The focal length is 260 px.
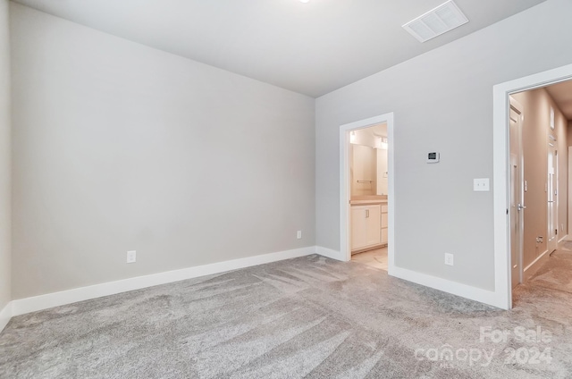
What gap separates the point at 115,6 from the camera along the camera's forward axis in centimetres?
223

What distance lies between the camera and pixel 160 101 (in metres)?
2.94

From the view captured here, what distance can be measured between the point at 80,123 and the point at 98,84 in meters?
0.44

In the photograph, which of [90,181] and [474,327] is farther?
[90,181]

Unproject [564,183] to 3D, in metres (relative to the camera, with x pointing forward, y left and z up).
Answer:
(5.46, -5.94, 0.12)

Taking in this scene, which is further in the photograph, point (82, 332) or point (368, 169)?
point (368, 169)

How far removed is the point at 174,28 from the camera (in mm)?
2512

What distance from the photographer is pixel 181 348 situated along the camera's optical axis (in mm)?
1767

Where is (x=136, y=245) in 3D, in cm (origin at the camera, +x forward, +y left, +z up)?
(279, 163, -61)

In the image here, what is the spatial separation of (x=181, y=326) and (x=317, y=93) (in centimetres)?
367

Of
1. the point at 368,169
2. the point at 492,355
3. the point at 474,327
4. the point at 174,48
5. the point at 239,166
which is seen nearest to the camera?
the point at 492,355

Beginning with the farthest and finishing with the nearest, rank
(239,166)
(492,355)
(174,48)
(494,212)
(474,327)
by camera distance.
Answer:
(239,166) → (174,48) → (494,212) → (474,327) → (492,355)

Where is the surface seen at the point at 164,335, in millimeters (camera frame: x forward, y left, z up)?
(1917, 913, -1094)

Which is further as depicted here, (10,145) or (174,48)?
(174,48)

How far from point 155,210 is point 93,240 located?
619mm

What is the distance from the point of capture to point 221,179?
11.2 feet

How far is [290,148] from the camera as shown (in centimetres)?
411

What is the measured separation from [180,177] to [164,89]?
1.03 metres

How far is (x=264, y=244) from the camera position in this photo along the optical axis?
382 centimetres

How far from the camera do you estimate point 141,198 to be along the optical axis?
9.24ft

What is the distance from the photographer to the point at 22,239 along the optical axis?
226 cm

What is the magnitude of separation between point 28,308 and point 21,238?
0.63 metres

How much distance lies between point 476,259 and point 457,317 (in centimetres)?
70
